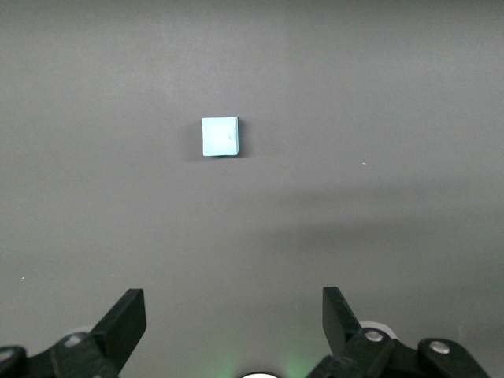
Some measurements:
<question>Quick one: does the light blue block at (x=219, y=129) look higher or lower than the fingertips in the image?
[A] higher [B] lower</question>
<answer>A</answer>
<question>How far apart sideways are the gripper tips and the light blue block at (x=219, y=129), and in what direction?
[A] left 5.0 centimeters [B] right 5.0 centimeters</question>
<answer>A</answer>
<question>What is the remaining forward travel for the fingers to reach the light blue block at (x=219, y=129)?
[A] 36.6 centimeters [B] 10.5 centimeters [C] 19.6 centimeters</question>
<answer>A</answer>
